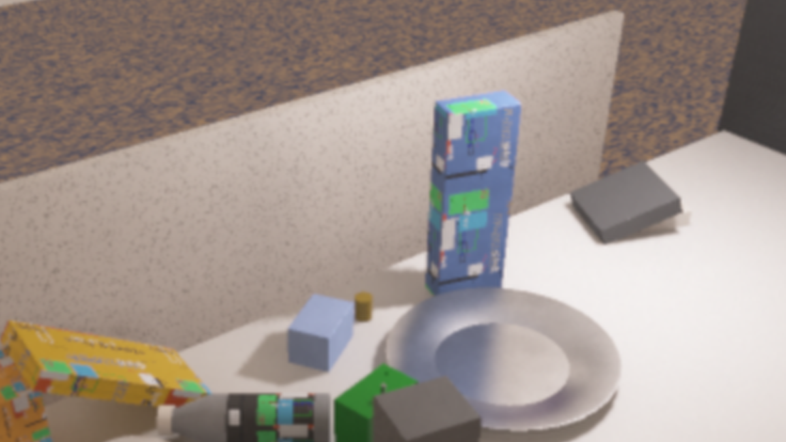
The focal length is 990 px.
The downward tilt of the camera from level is 30 degrees.
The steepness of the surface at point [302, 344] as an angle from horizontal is 89 degrees.
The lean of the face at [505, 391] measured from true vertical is 90 degrees.
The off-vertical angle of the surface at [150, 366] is 57 degrees.
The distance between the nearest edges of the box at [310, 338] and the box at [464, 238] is 12 cm.
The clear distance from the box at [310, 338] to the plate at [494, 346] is 4 cm.
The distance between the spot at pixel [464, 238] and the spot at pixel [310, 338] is 23 cm.
